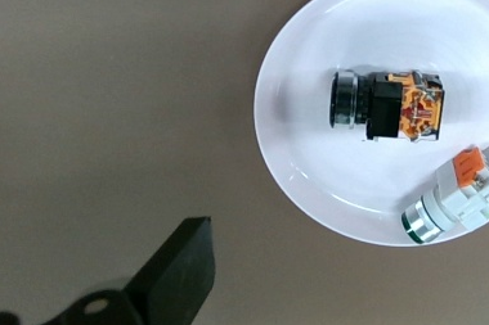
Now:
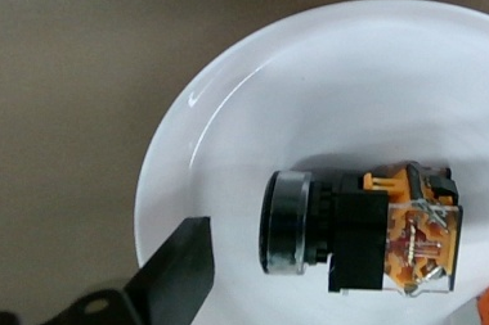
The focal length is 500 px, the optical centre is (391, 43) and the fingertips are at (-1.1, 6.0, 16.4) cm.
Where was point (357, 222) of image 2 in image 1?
[385, 97]
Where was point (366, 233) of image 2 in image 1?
[390, 102]
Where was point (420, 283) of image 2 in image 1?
[419, 135]
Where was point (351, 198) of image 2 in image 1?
[381, 85]
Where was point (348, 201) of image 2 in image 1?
[379, 86]
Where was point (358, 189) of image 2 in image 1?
[385, 80]
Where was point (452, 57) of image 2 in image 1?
[441, 7]
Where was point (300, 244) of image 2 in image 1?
[352, 111]
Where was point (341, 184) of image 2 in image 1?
[375, 78]
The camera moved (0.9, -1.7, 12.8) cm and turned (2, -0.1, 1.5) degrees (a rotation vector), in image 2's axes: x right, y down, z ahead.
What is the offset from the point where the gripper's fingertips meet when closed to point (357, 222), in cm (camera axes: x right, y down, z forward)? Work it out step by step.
Match in image 1: (385, 97)
Lens distortion: small
Without the rotation = (385, 97) rotated by (-2, 0.1, -1.5) degrees = (387, 115)
Disparity in y = 115 - 222 = -107 px
Pixels from centre = 115 - 43 = 72 px
Depth = (focal length × move down - pixels from centre × move ahead) / disparity = (500 × (-1.7) - 72 × 12.8) / (-107) = (-850 - 921.6) / (-107) = -1771.6 / (-107) = 16.6 cm
Right of the camera = (x - centre x) × depth / focal length = (357 - 391) × 16.6 / 500 = -1.1 cm
Down from the camera = (y - centre y) × depth / focal length = (222 - 43) × 16.6 / 500 = 5.9 cm
From the fingertips = (right, down, depth) - fingertips = (-1.1, 5.9, 16.6) - (-1.1, 6.0, 16.4) = (0.0, -0.1, 0.2) cm
Between the fingers? yes
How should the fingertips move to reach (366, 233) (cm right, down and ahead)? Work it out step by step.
Match in image 1: (390, 102)
Lens distortion: small
Without the rotation = (390, 102) rotated by (-2, 0.1, -1.5) degrees = (393, 120)
Disparity in y = 120 - 233 = -113 px
Pixels from centre = 120 - 43 = 77 px
Depth = (focal length × move down - pixels from centre × move ahead) / disparity = (500 × (-1.7) - 77 × 12.8) / (-113) = (-850 - 985.6) / (-113) = -1835.6 / (-113) = 16.2 cm
Right of the camera = (x - centre x) × depth / focal length = (366 - 391) × 16.2 / 500 = -0.8 cm
Down from the camera = (y - centre y) × depth / focal length = (233 - 43) × 16.2 / 500 = 6.2 cm
From the fingertips = (right, down, depth) - fingertips = (-0.8, 6.2, 16.2) - (-1.1, 6.0, 16.4) = (0.3, 0.2, -0.2) cm
Between the fingers? yes
